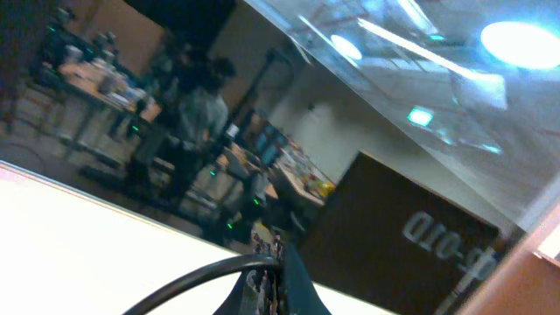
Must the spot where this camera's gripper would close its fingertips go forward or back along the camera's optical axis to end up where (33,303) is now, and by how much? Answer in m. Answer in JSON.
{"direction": "forward", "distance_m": 0.338}

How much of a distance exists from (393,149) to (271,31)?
15.59 inches

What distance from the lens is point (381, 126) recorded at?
67.3 cm

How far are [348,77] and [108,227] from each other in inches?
22.93

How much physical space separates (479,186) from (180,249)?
2.631ft

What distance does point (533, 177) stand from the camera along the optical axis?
2.664 ft

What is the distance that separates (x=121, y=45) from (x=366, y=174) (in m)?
0.58

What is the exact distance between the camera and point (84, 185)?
0.61 meters

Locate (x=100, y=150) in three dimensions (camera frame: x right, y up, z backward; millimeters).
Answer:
(-384, 17, -599)

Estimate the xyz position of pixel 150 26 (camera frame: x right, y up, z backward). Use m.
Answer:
(-0.251, 0.254, -0.545)

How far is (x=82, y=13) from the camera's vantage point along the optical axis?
1.694ft

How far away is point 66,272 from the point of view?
0.48 m

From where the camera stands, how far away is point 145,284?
534 mm

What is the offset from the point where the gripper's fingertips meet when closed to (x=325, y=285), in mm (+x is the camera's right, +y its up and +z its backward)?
(120, -302, -647)

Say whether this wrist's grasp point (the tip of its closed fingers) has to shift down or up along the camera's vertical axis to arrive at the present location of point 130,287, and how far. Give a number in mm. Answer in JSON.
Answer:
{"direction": "down", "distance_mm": 205}

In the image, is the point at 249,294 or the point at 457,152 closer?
the point at 249,294

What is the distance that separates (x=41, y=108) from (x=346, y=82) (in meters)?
0.62

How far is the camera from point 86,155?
23.51 inches

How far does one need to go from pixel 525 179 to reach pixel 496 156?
145mm

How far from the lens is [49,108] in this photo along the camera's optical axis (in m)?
0.56

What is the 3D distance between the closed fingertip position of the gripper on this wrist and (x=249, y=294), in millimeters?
33

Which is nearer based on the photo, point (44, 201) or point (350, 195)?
point (44, 201)

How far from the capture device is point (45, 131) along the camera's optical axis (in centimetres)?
56.6

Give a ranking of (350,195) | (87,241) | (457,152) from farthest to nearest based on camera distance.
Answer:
(457,152)
(350,195)
(87,241)

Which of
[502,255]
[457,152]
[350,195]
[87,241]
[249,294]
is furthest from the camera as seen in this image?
[502,255]

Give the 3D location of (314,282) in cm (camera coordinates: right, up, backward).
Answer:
(8.8, -32.1, -73.1)

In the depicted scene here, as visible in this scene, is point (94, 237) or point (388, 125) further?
point (388, 125)
